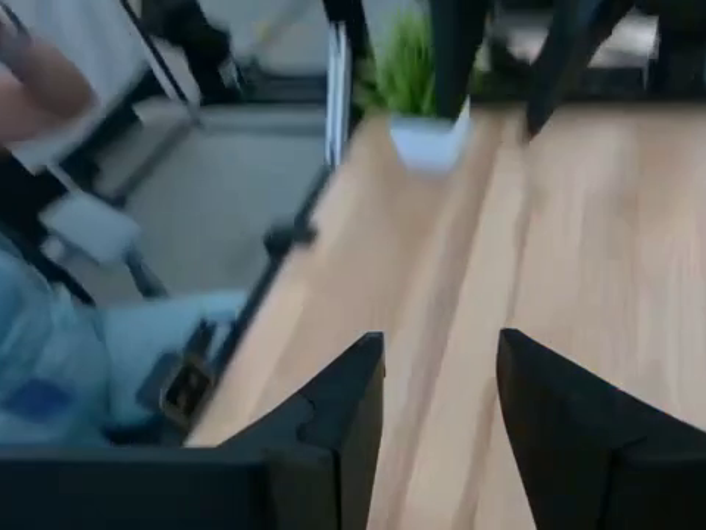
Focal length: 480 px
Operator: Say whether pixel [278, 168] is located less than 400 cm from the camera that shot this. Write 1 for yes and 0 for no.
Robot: 1
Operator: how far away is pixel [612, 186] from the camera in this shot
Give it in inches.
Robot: About 17.3 in.
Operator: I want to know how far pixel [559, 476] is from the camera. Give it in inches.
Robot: About 2.9 in.
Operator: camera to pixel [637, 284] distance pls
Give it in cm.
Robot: About 36.8 cm.
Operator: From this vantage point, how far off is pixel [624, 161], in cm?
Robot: About 45.5 cm.
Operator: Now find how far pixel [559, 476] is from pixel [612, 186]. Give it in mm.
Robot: About 440 mm.
